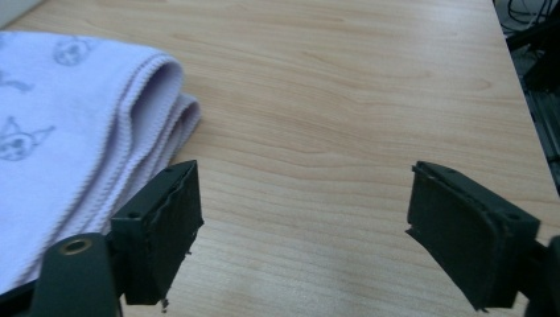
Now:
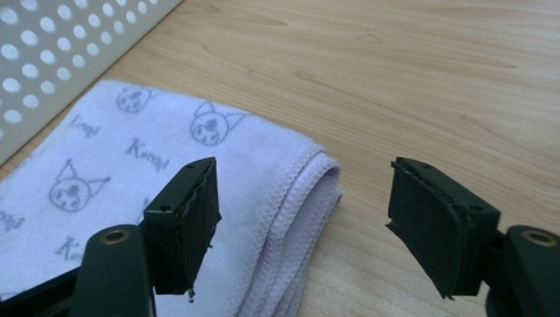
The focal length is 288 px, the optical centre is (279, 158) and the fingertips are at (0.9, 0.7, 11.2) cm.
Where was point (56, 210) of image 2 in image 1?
out of view
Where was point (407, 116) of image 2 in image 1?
[262, 56]
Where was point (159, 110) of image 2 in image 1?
[22, 44]
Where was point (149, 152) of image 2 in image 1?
[14, 80]
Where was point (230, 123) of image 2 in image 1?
[90, 46]
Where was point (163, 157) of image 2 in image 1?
[28, 82]
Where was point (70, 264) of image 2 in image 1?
out of view
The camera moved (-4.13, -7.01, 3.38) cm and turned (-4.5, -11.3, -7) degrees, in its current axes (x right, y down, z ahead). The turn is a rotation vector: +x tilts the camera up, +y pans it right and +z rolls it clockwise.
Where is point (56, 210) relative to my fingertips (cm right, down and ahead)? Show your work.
Match in image 1: out of view, so can't triangulate
Depth by eye ≈ 14.1 cm
Right of the camera ≈ -11.1 cm
Down from the camera ≈ 2.6 cm
From the fingertips = (right, down, depth) - fingertips = (-11.1, 2.6, 14.1) - (0.9, 0.7, 11.2) = (-12.0, 1.9, 2.9) cm
Is that point where the fingertips would close? no
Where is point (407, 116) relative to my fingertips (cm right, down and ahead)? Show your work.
Match in image 1: (262, 56)
Lens distortion: small
With the camera's turn undone = (262, 56) rotated by (4.5, 11.3, 7) degrees = (334, 30)
Disparity in y = 30 - 116 = -86 px
Pixels from centre = 30 - 158 = -128 px
Depth = (focal length * move down - pixels from centre * move ahead) / disparity = (288 * (-7.01) - (-128) * 3.38) / (-86) = (-2018.88 - (-432.64)) / (-86) = -1586.24 / (-86) = 18.4 cm
Right of the camera = (x - centre x) * depth / focal length = (407 - 279) * 18.4 / 288 = 8.2 cm
Down from the camera = (y - centre y) * depth / focal length = (116 - 158) * 18.4 / 288 = -2.7 cm
From the fingertips = (right, down, depth) - fingertips = (8.2, -2.7, 18.4) - (0.9, 0.7, 11.2) = (7.3, -3.4, 7.2) cm
Is that point where the fingertips would close? no
